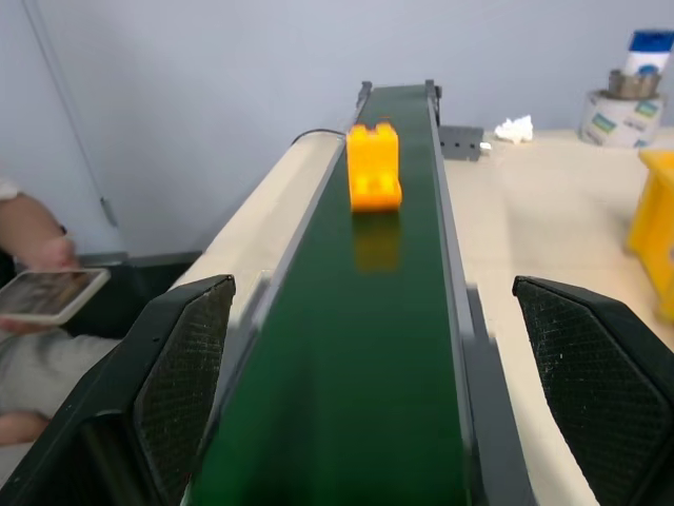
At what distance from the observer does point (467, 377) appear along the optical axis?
135mm

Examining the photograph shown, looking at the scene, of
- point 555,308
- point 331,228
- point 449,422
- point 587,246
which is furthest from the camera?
point 587,246

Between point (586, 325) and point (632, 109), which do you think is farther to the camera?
point (632, 109)

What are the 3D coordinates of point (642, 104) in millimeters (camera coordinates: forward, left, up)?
(539, -398, 196)

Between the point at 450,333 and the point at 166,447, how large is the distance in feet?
0.362

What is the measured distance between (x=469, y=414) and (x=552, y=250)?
28.0 centimetres

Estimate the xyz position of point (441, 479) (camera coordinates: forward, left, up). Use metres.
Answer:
(0.105, -0.026, -0.057)

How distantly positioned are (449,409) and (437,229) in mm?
114

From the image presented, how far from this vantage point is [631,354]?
6.4cm

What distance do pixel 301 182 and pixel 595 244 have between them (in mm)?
334

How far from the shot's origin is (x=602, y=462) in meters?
0.070

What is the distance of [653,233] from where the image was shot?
313 mm

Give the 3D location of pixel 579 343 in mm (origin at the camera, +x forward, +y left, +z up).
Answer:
(77, -45, -17)

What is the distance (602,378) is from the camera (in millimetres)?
70

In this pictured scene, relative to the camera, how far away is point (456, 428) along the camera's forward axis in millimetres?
118

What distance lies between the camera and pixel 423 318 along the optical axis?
16.0cm

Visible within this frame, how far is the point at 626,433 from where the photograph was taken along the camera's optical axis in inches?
2.54

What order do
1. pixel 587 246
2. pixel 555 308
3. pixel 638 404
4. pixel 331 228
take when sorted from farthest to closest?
pixel 587 246, pixel 331 228, pixel 555 308, pixel 638 404

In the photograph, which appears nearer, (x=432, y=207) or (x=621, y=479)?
(x=621, y=479)

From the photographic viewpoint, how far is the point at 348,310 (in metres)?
0.167

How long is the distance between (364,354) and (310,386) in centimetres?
2.3

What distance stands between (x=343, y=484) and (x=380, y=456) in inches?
0.49

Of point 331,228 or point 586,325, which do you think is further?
point 331,228
